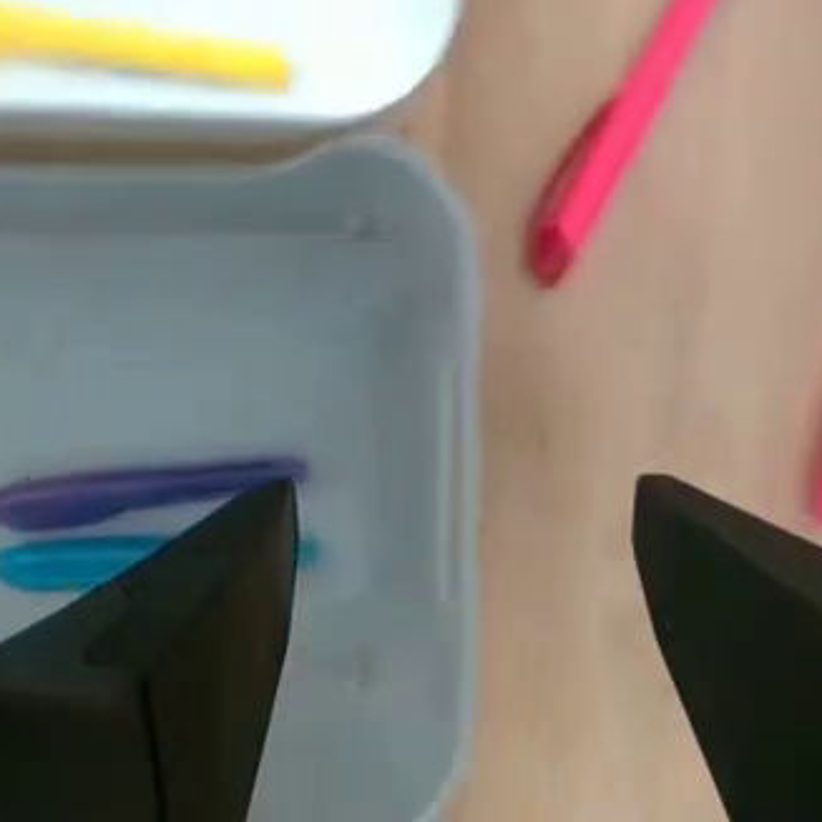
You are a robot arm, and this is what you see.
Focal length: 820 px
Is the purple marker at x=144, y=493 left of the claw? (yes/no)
yes

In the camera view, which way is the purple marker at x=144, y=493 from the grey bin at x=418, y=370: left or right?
left

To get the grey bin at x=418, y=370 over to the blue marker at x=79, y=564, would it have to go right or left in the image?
left

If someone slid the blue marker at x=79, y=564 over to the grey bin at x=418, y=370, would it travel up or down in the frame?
up

